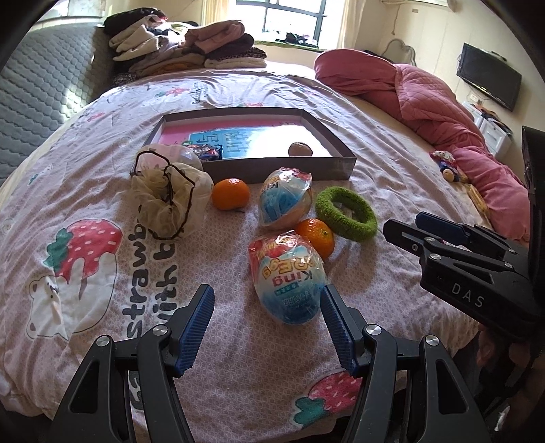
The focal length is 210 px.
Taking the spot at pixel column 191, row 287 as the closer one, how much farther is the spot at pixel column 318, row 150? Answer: About 15.9 cm further away.
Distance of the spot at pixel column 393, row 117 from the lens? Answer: Looks like 66.0 cm.
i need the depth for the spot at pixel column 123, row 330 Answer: 12.9 cm.
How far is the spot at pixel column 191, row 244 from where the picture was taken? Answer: That's 18.9 cm.
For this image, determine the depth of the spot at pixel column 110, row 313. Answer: Looks like 13.2 cm.
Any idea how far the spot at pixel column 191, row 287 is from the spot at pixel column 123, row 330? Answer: approx 7.4 cm
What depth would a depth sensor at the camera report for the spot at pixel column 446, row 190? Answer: It's roughly 31.8 cm from the lens.
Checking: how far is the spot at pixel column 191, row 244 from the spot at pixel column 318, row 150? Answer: Close to 25.5 cm.
